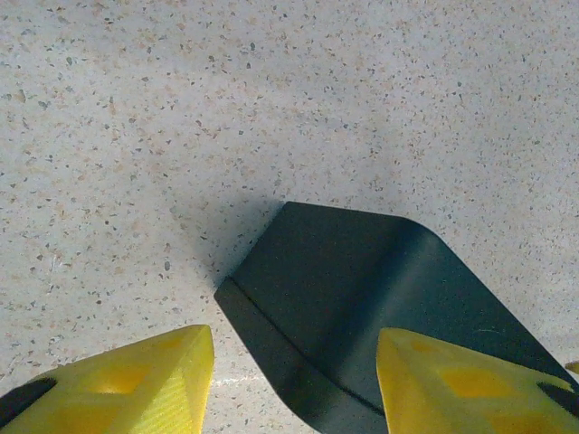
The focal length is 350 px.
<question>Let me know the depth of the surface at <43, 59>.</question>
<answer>17.4cm</answer>
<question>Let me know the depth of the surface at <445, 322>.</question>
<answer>13.0cm</answer>
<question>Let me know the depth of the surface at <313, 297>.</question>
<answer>13.8cm</answer>
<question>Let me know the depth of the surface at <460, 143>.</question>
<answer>28.5cm</answer>
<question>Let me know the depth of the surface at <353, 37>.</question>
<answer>23.7cm</answer>
